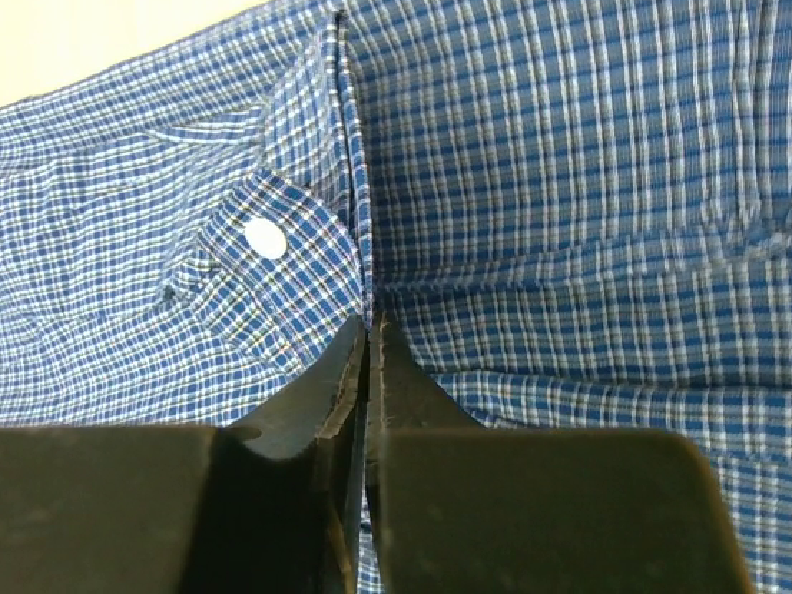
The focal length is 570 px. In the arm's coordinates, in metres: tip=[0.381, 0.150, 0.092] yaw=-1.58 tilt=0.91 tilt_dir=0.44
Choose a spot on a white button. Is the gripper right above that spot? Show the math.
White button: pixel (264, 236)
Going straight down, the gripper lands at: (451, 299)
Error right in the picture ~ -0.055 m
Error up in the picture ~ 0.021 m
Picture right, in the arm's axes = (cos(yaw), sin(yaw)) = (cos(-1.58), sin(-1.58)) = (-0.009, -1.000)
Picture up, in the arm's axes = (-sin(yaw), cos(yaw)) = (1.000, -0.009)
Move = error right * picture right + error up * picture up = -0.055 * (-0.009, -1.000) + 0.021 * (1.000, -0.009) = (0.021, 0.055) m
New position = tip + move = (0.381, 0.150) + (0.021, 0.055) = (0.402, 0.205) m
Distance to move = sqrt(0.021**2 + 0.055**2) = 0.059 m
Lined up (within 0.02 m)? 0.059 >= 0.02, so no
